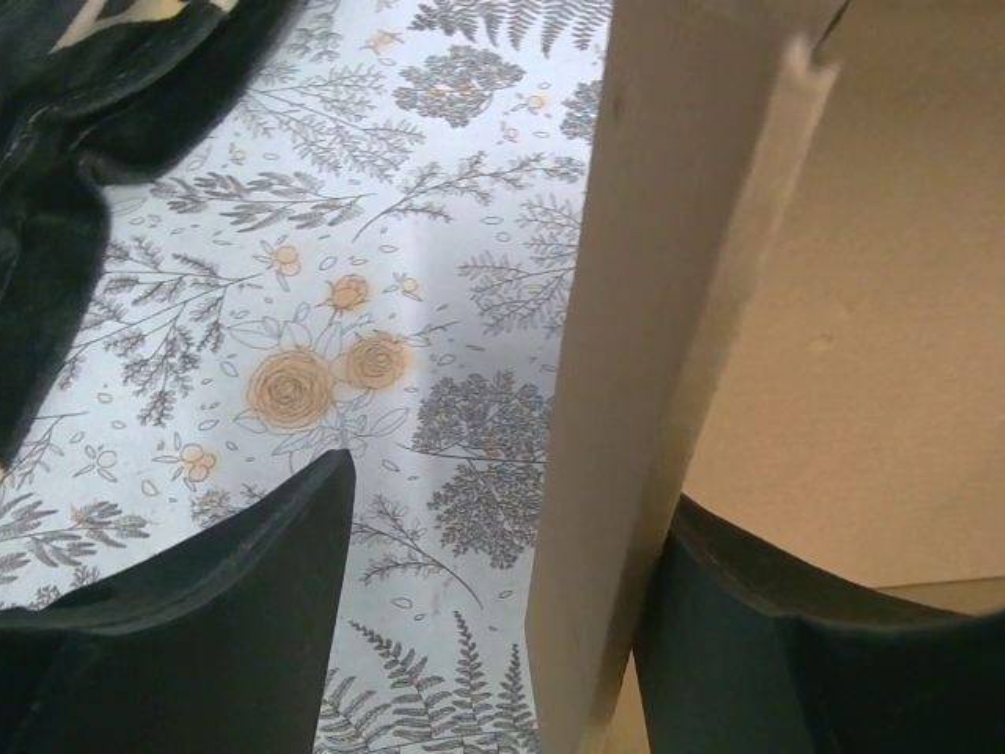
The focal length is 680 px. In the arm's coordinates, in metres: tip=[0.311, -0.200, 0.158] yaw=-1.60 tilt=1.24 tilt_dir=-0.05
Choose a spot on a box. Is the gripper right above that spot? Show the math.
Box: at (914, 329)
Spot straight below the gripper: (468, 554)
Gap right in the image ≈ 0.109 m
Gap up in the image ≈ 0.039 m
Image right, in the arm's axes = (cos(yaw), sin(yaw)) = (cos(-1.60), sin(-1.60)) = (-0.029, -1.000)
Image up, in the arm's axes = (-sin(yaw), cos(yaw)) = (1.000, -0.029)
Move = gap right × image right + gap up × image up = 0.109 × (-0.029, -1.000) + 0.039 × (1.000, -0.029) = (0.036, -0.110) m
New position = tip + move = (0.311, -0.200) + (0.036, -0.110) = (0.347, -0.310) m
Length of the move = √(0.036² + (-0.110)²) = 0.116 m
Lined up (within 0.02 m)? 0.116 ≥ 0.02, so no
